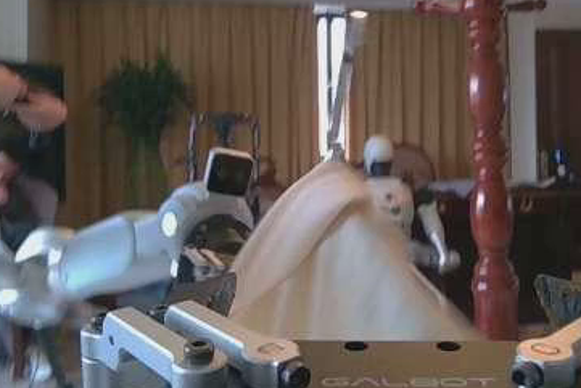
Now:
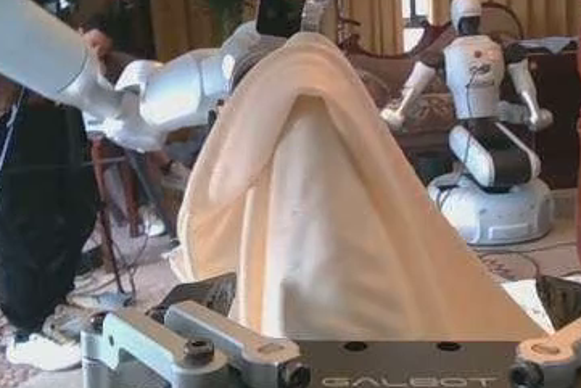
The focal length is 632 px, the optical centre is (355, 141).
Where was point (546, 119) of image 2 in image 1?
[453, 262]
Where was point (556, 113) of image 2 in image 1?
[463, 255]
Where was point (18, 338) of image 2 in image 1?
out of view
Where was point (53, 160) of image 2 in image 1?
out of view
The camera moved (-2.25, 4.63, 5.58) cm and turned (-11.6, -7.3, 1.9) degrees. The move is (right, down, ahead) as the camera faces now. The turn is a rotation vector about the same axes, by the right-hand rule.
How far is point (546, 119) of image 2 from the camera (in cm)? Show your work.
Same point in image 1: (453, 262)
Lens distortion: small
Corrected for the turn = (453, 262) rotated by (11.6, 7.3, -1.9) degrees = (537, 129)
Disparity in y = 129 - 119 = 10 px
Pixels from centre = 129 - 141 = -12 px
Depth = (focal length × move down - pixels from centre × move ahead) / disparity = (632 × 4.63 - (-12) × 5.58) / 10 = (2926.16 - (-66.96)) / 10 = 2993.12 / 10 = 299.3 cm
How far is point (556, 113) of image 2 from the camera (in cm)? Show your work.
Same point in image 1: (463, 255)
Lens distortion: small
Corrected for the turn = (463, 255) rotated by (11.6, 7.3, -1.9) degrees = (548, 122)
Disparity in y = 122 - 113 = 9 px, too small to triangulate
Estimated depth ≈ 344.2 cm
